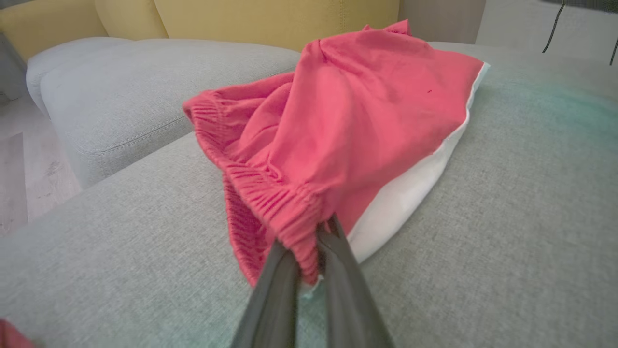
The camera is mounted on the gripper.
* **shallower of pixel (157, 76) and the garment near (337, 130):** The garment near (337, 130).
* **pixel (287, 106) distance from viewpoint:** 15.6 cm.
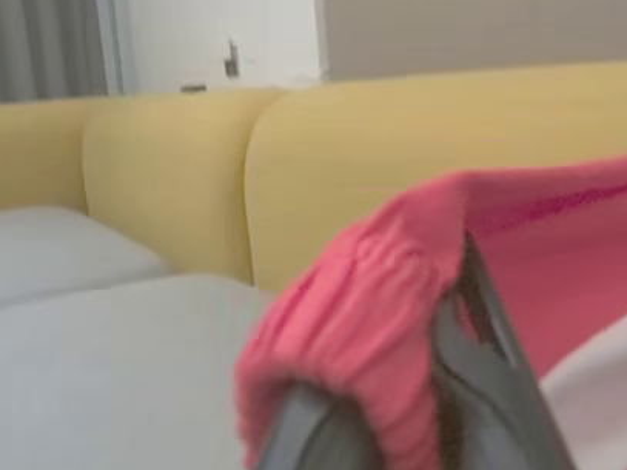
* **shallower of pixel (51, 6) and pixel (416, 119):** Pixel (416, 119).
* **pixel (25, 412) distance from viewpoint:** 81.0 cm.
